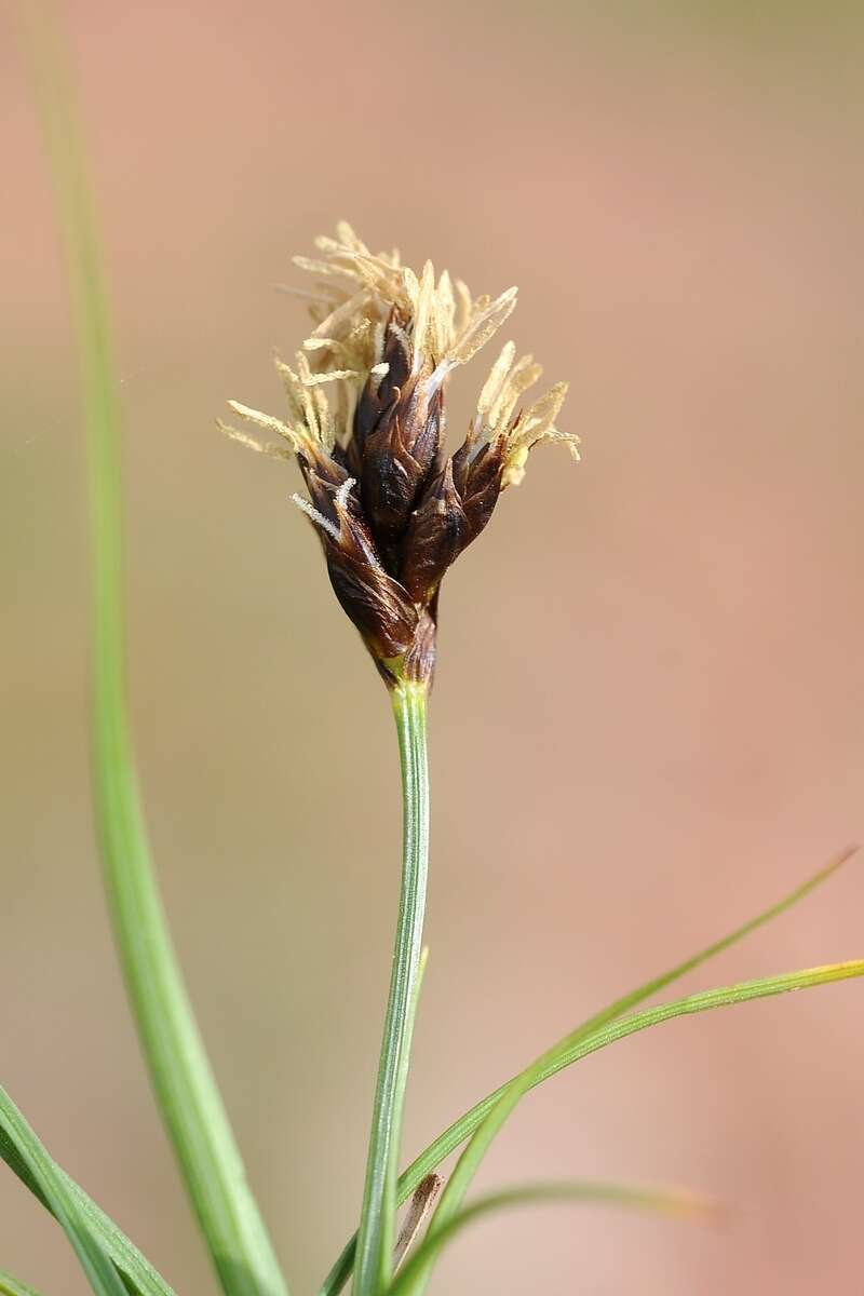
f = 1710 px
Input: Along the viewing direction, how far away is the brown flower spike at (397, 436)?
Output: around 53 mm
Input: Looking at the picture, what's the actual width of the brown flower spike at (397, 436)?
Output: around 11 mm
